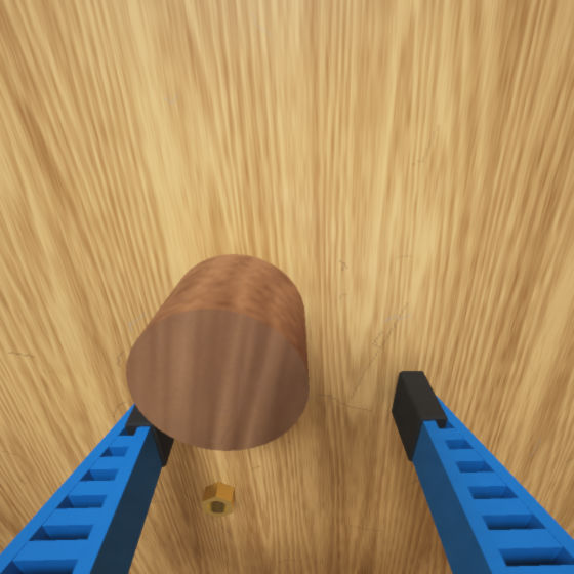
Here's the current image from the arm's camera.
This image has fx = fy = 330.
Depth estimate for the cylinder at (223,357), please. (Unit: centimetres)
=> 7.6 centimetres.
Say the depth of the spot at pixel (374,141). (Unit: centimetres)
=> 8.7 centimetres.
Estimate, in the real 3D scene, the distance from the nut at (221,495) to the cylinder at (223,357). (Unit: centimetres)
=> 10.0 centimetres.
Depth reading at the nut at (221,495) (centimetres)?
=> 14.3 centimetres.
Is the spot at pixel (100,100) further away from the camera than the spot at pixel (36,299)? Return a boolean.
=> False
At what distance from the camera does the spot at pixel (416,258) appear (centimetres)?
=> 10.1 centimetres.
